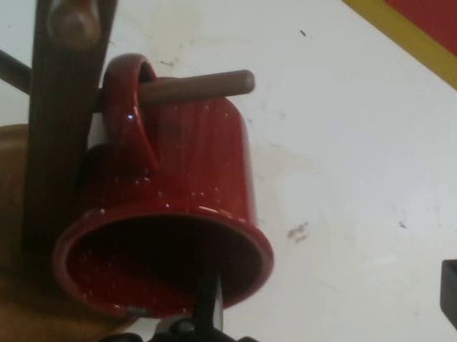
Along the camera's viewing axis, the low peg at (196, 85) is twenty centimetres out.
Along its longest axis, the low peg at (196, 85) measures five centimetres.
